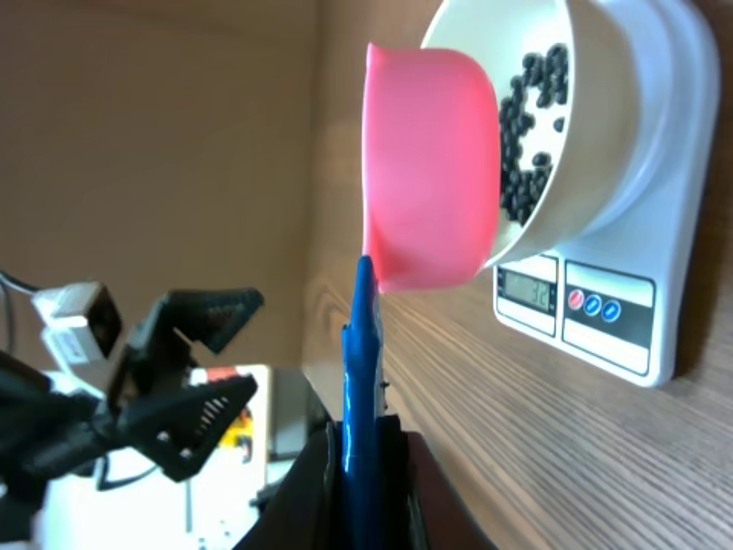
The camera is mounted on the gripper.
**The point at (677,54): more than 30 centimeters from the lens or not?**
no

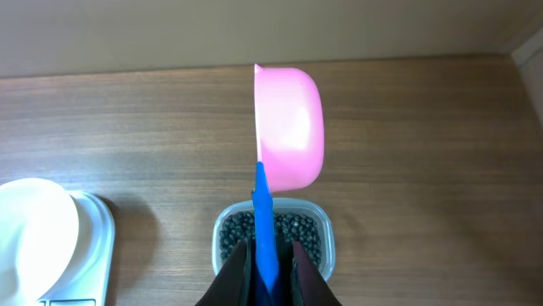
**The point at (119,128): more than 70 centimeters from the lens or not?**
no

